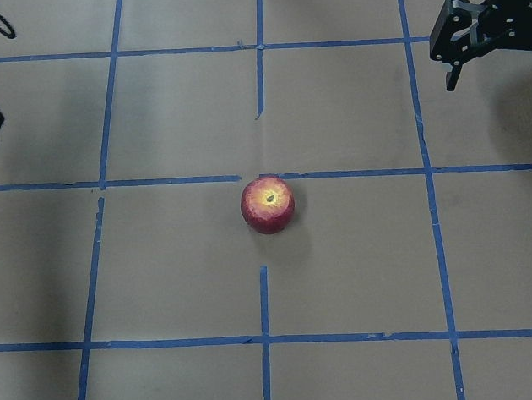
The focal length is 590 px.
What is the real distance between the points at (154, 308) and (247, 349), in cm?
14.1
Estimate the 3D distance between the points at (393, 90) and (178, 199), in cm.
38.0
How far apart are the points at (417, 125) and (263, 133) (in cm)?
23.6
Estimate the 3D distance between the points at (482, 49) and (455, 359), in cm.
41.8
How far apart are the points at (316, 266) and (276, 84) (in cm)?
30.5
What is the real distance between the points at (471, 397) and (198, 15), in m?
0.722
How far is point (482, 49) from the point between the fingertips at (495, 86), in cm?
7.5
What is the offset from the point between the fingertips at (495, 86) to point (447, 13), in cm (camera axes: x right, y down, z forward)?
-7.2, -5.5, -6.8
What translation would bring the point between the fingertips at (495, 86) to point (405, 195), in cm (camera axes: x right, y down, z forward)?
-2.3, 11.5, 25.9
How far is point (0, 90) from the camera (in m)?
0.978
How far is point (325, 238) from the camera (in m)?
0.836
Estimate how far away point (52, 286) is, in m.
0.833
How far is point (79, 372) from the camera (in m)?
0.777
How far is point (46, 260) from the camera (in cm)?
85.1
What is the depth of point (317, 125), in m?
0.916
